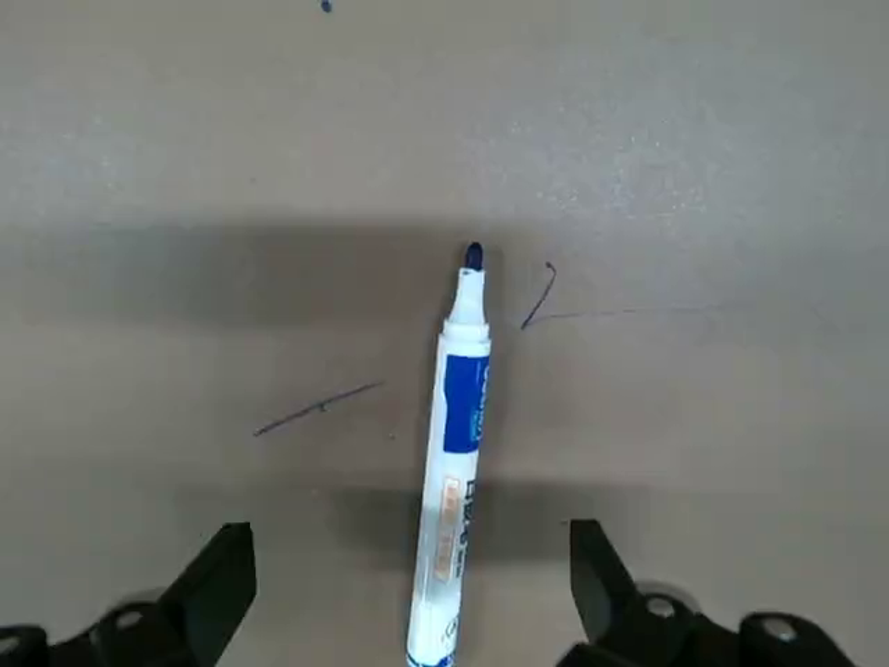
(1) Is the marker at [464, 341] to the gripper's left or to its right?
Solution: right
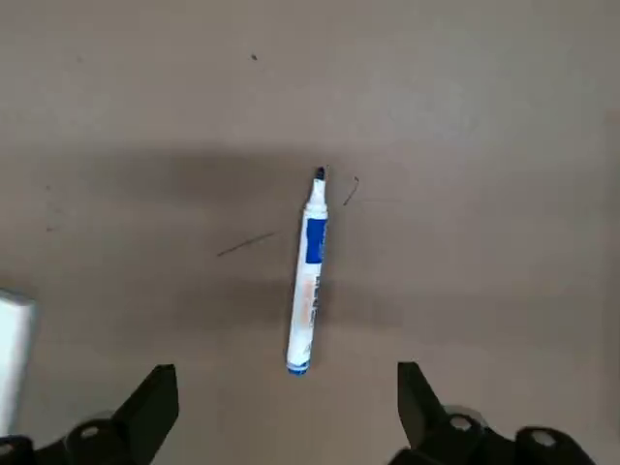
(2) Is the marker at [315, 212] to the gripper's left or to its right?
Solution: right
